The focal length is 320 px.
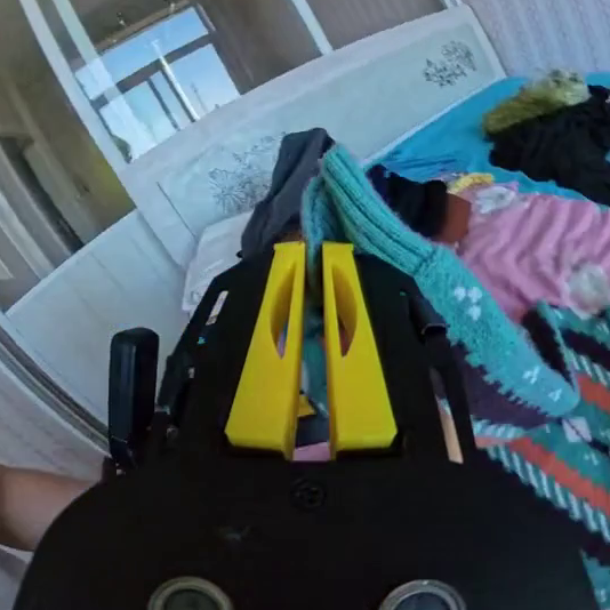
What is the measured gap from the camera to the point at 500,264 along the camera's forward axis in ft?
1.52

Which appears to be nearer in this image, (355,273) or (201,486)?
(201,486)

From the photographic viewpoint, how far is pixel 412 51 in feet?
2.95

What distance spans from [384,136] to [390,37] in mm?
385

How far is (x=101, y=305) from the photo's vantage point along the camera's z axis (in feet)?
3.43

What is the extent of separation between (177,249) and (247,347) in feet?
3.06

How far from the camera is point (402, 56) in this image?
895 mm

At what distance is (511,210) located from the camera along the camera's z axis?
53.2 cm

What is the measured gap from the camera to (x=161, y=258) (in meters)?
1.03

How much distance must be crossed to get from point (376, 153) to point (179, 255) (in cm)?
73.0

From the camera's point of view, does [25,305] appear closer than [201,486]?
No

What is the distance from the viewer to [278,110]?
2.782 ft

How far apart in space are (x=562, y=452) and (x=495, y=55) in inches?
61.47

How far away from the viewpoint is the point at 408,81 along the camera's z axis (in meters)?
0.94

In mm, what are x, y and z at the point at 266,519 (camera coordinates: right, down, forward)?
(-6, 36, 48)

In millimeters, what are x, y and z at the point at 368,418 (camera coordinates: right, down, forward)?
(13, 25, 67)

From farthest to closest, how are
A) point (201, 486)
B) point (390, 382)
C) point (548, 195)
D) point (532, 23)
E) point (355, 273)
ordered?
point (532, 23), point (548, 195), point (355, 273), point (390, 382), point (201, 486)

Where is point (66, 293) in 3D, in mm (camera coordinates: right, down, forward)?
(-865, -7, 995)

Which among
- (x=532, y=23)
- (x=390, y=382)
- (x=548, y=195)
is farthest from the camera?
(x=532, y=23)

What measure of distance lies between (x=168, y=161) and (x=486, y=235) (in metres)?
0.83

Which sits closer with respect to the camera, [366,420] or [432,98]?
[366,420]

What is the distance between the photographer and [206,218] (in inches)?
35.77

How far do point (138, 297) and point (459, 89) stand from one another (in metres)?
1.47
